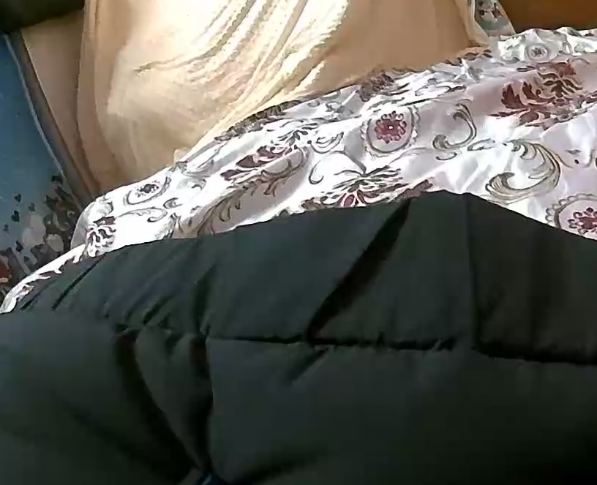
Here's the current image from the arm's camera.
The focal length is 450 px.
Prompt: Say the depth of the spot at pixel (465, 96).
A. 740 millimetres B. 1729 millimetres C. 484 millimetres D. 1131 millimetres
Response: C

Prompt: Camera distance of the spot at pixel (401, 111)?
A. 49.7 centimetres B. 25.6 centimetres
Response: A

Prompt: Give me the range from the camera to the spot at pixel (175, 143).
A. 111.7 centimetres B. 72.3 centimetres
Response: A

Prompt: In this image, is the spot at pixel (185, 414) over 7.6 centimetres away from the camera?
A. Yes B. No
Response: A

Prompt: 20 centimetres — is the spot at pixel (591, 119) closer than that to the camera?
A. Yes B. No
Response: B

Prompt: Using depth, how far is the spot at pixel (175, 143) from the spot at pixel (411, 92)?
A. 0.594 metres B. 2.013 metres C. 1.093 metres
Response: A

